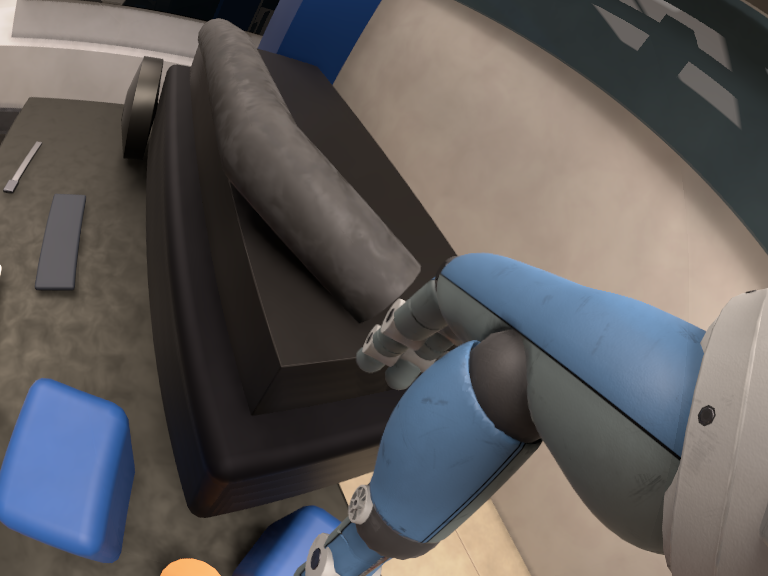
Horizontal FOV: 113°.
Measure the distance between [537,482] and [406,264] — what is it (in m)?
1.874

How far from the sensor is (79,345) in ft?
2.208

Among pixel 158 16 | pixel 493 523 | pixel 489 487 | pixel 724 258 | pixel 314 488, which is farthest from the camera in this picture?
pixel 493 523

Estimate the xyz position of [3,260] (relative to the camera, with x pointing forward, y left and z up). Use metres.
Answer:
(0.645, 0.963, 0.070)

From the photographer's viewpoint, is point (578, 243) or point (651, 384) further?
point (578, 243)

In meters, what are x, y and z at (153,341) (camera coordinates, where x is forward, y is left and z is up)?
(0.761, 0.517, -0.120)

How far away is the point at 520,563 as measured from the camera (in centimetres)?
176.3

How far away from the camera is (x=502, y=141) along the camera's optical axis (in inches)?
77.95

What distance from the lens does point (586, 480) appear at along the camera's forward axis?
0.245 ft

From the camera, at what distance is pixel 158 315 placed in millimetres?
668

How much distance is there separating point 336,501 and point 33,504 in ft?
2.078

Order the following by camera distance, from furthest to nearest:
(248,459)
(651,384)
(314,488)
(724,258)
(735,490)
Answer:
(724,258), (314,488), (248,459), (651,384), (735,490)

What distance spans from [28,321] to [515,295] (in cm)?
98.7

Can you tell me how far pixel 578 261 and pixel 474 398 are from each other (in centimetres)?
180.2

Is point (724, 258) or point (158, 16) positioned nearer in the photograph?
point (724, 258)

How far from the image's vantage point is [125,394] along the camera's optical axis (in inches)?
26.63

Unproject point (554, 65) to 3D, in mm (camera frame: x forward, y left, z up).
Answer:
(1687, -902, 1177)

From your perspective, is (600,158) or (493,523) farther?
(493,523)

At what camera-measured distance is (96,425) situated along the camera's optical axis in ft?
1.238

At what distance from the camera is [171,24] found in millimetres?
1471

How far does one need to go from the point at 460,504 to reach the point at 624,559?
83.27 inches

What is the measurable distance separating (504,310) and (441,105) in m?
2.518

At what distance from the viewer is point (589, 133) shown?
158.5 centimetres
